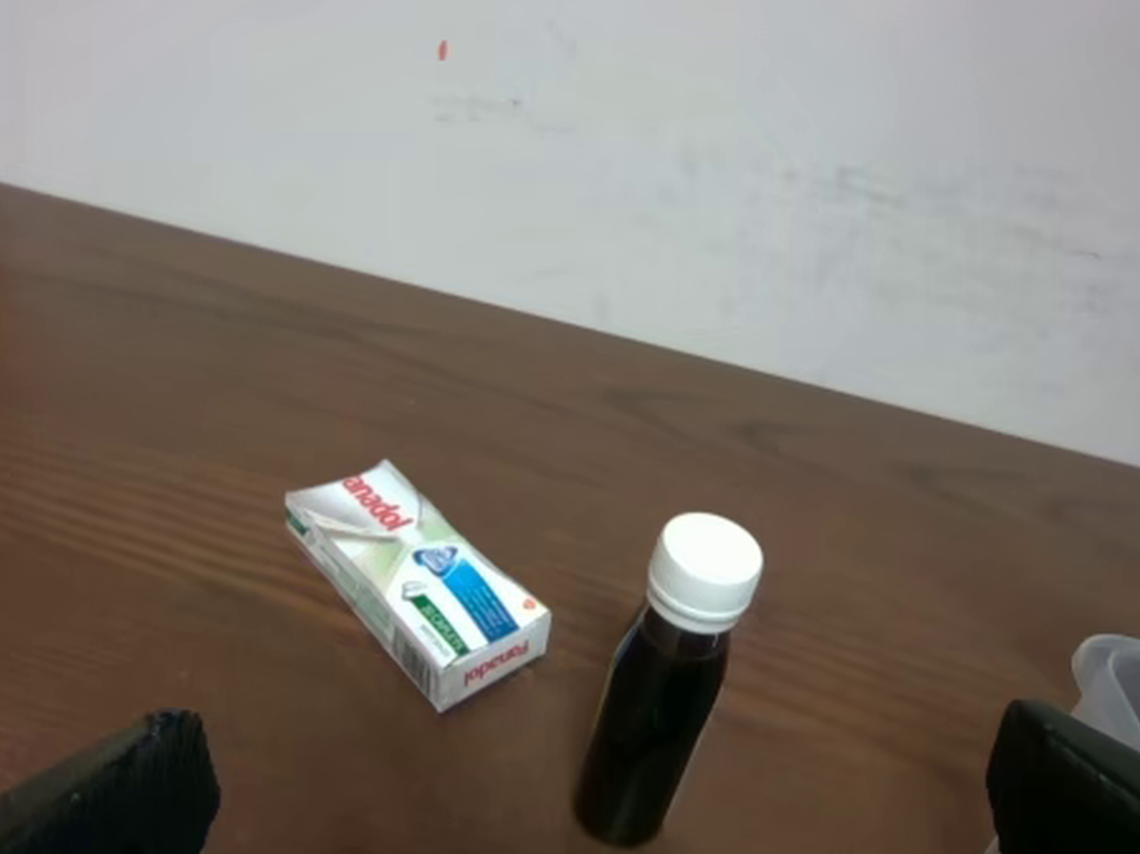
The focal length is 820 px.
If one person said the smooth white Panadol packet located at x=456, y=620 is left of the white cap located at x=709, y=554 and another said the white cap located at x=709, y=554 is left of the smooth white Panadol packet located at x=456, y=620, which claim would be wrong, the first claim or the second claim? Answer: The second claim
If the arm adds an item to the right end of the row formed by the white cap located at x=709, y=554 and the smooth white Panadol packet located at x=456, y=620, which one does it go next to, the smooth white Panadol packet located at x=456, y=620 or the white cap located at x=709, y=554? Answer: The white cap
